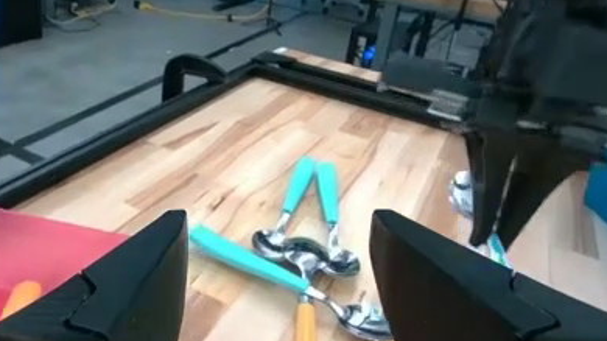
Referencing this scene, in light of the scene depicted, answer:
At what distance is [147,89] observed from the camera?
275.0cm

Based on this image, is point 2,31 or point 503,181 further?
point 2,31

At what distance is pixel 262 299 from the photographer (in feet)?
1.308

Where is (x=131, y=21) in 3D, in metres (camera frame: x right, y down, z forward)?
(-1.387, -1.206, 3.867)

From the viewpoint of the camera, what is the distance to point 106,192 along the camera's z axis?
477 millimetres

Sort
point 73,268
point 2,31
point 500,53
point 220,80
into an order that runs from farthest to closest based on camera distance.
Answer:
point 2,31, point 220,80, point 73,268, point 500,53

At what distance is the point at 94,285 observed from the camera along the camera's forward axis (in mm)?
67

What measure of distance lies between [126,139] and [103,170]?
0.211ft

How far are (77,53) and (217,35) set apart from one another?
1.153 m

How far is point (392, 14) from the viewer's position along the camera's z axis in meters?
2.173

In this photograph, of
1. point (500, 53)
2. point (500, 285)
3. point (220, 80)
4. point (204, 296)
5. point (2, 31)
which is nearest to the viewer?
point (500, 285)

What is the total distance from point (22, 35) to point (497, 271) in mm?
3672

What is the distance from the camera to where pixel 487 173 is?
1.011ft

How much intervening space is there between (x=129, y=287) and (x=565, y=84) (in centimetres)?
23.8

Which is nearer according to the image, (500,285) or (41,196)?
(500,285)

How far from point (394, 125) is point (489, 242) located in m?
0.432

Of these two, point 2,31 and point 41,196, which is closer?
point 41,196

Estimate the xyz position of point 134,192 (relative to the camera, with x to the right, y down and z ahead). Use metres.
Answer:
(-0.169, 0.022, 0.487)

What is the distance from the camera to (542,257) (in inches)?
20.51

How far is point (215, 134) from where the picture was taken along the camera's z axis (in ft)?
2.051

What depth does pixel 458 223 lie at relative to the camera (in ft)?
1.795

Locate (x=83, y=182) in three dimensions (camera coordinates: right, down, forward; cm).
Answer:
(-22.1, 1.3, 48.2)

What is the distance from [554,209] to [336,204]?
0.860ft
